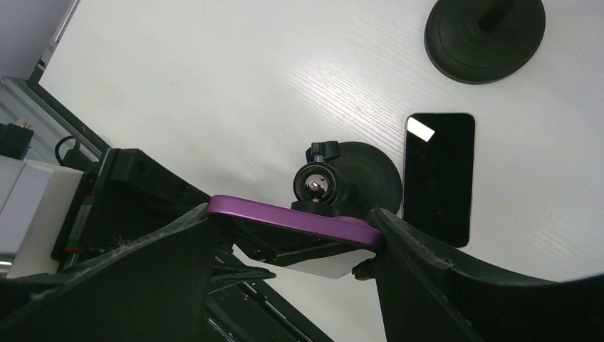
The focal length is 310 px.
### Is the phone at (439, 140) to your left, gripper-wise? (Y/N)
N

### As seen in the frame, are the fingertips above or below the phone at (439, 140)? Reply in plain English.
In the frame, the fingertips are below the phone at (439, 140).

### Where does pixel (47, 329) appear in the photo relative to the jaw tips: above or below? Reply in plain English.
Pixel (47, 329) appears below the jaw tips in the photo.

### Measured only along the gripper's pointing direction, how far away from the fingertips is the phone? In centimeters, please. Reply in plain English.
The approach-axis offset between the TCP and the phone is 15.8 centimetres.

